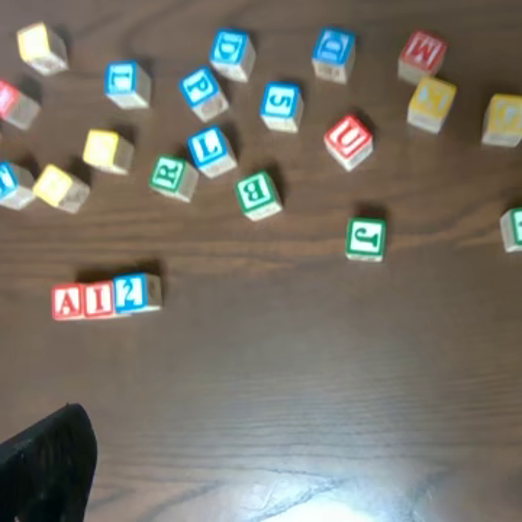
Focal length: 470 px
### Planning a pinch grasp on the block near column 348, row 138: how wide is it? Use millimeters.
35

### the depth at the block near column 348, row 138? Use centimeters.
39.6

